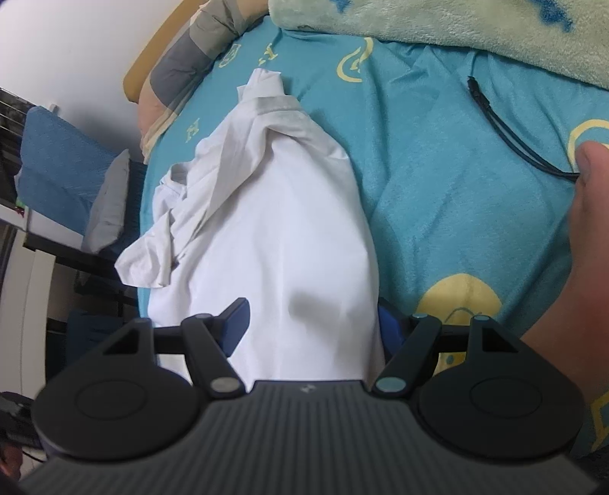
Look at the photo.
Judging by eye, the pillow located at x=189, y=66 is 54.7 cm from the camera.
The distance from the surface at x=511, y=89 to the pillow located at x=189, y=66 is 66.8 cm.
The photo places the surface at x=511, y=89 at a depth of 15.8 cm.
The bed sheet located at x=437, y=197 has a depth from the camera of 17.5 cm.
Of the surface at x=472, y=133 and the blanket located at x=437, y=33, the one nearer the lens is the surface at x=472, y=133.
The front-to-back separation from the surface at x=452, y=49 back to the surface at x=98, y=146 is 62.9 cm.
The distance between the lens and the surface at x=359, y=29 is 27.4 cm.
